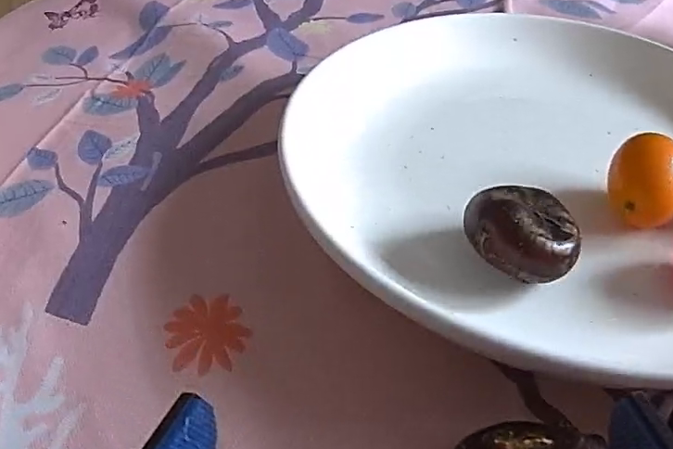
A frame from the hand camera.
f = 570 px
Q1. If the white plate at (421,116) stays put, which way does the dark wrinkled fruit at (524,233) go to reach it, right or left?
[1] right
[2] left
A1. [2] left

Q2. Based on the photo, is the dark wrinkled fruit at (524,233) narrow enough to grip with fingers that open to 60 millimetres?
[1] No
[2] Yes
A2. [2] Yes

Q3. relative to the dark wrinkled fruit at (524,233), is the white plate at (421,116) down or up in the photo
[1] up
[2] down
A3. [1] up

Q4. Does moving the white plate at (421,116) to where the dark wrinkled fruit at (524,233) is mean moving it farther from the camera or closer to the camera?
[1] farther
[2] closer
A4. [2] closer

